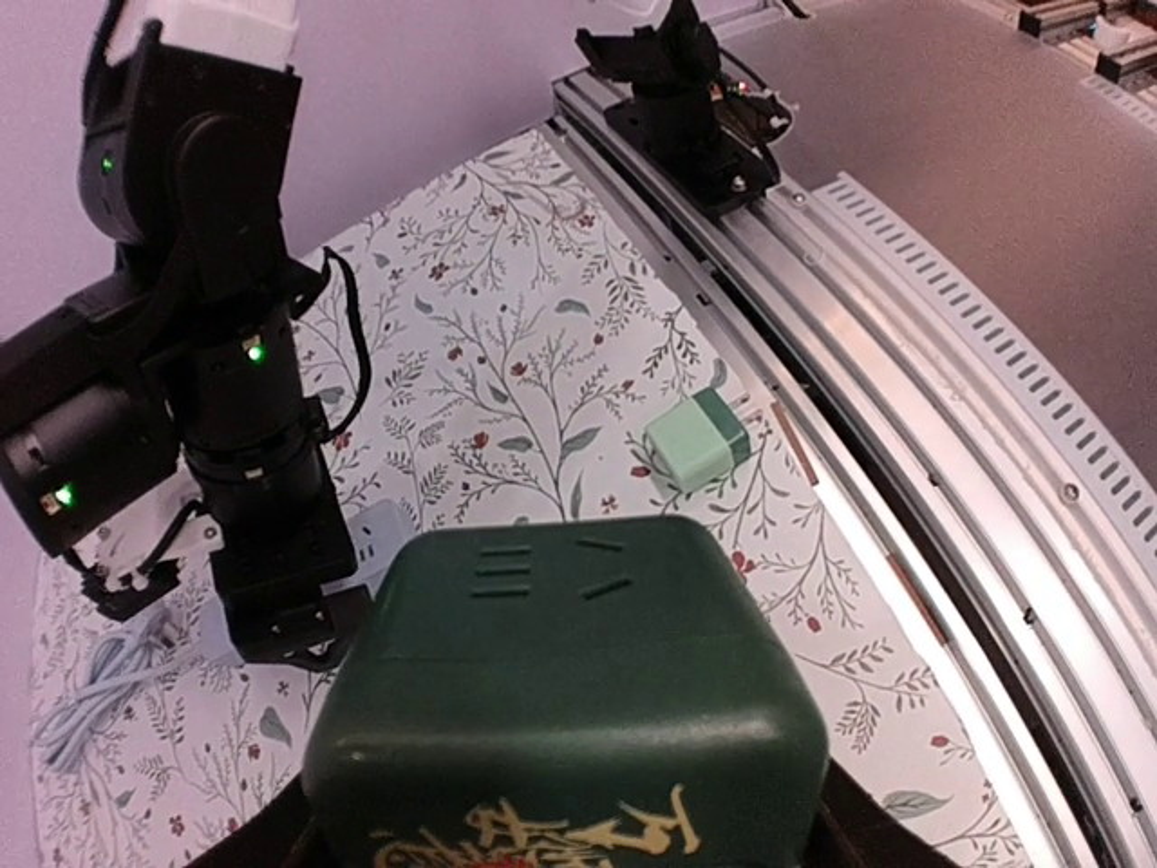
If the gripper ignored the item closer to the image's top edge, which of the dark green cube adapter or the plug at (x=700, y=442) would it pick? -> the dark green cube adapter
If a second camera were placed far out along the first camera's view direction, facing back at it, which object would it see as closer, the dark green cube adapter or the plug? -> the plug
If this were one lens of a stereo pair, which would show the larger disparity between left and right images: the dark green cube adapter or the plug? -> the dark green cube adapter
